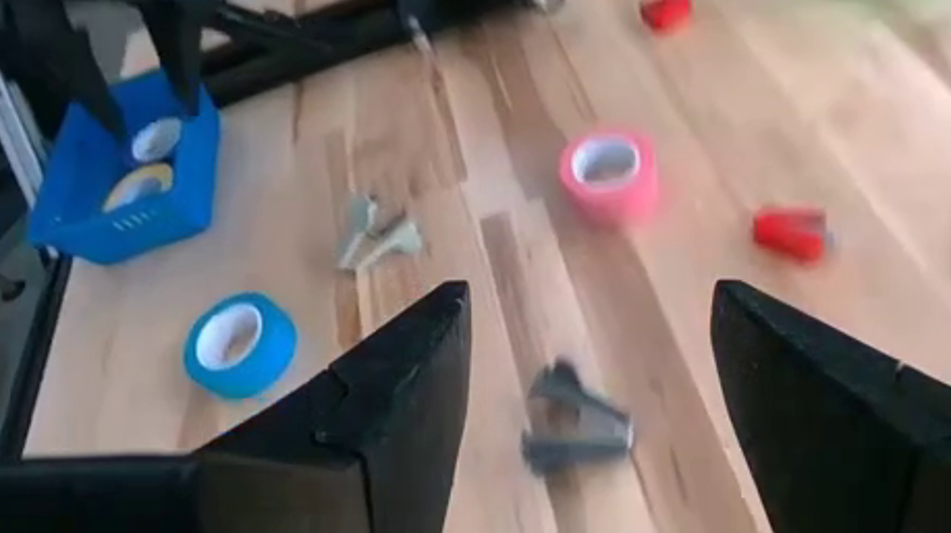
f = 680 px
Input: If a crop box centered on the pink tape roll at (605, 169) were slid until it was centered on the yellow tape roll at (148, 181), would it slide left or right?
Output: Left.
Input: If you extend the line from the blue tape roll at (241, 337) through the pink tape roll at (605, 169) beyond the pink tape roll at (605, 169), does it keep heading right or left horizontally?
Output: Right.
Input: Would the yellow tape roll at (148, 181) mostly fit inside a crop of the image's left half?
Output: Yes.
